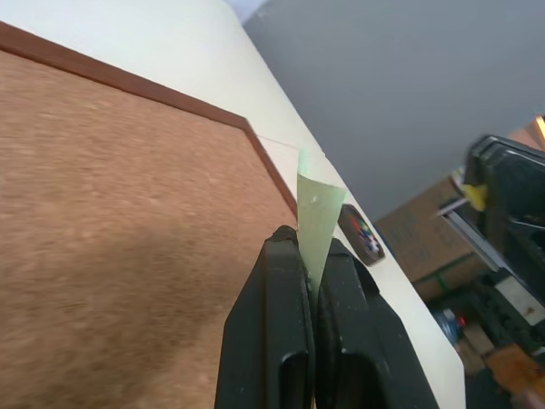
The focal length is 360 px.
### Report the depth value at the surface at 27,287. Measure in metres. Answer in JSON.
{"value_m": 0.105}

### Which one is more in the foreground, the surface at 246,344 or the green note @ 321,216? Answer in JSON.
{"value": "surface at 246,344"}

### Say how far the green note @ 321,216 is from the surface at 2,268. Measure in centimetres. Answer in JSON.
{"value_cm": 9.4}

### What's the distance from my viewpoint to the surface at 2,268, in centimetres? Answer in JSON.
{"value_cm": 10.2}

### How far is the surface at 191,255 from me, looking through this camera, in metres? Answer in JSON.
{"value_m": 0.173}

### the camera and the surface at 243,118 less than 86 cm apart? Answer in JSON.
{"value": true}

